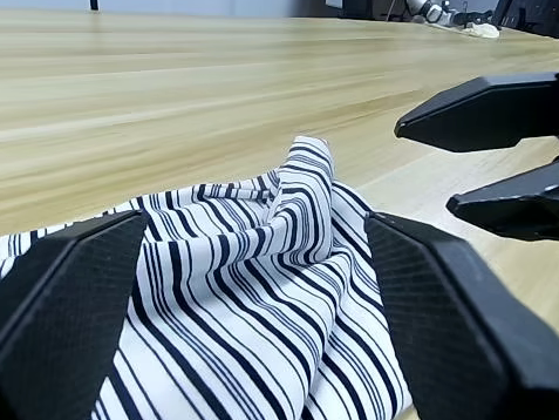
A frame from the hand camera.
Question: how far point (268,178) from point (215,378)
Report lengths in cm. Round it. Tell me briefly.
Answer: 15cm

Question: Distance between point (243,140) and point (168,264) please
Report lengths in cm. Round it. Tell me briefly.
Answer: 20cm or so.

Question: Taking depth into account, what's the distance between point (326,223) and point (292,109) in cm? Round it. Tell me briefly.
Answer: They're about 26cm apart.

Question: Would you say point (292,109) or point (215,378) is farther from the camera? Tell me briefly.
Answer: Point (292,109) is further.

Question: How much distance separates the camera from point (268,178) in cm? Round it. Tell me briefly.
Answer: Roughly 25cm.

